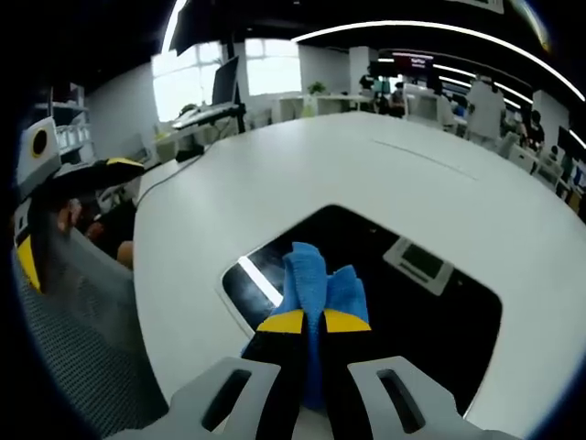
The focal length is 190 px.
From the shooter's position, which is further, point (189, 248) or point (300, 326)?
point (189, 248)

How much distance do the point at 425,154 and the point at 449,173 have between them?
11.1 cm

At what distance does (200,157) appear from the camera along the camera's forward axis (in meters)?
0.469

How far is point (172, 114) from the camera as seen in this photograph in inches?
116.56

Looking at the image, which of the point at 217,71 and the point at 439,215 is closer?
the point at 439,215

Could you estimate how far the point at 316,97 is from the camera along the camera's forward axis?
10.759ft

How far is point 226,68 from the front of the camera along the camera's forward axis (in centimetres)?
61.1

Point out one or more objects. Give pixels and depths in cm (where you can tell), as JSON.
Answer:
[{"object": "mirror", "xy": [430, 321]}, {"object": "blue cleaning cloth", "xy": [316, 284], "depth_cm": 11.2}]

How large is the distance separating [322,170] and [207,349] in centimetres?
30.1

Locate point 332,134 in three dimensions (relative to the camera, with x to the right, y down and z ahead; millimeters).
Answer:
(84, -268, 525)

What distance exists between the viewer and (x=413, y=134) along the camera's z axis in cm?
57.8

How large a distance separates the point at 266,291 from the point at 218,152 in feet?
1.543

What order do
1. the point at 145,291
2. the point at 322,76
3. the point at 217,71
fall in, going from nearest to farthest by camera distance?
the point at 145,291 < the point at 217,71 < the point at 322,76

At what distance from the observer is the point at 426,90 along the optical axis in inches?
55.00

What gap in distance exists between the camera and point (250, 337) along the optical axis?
116 mm

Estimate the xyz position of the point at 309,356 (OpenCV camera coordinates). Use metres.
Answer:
(0.003, 0.061, 0.075)

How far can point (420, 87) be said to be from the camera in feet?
6.163

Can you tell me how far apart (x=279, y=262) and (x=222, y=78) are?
0.940 meters
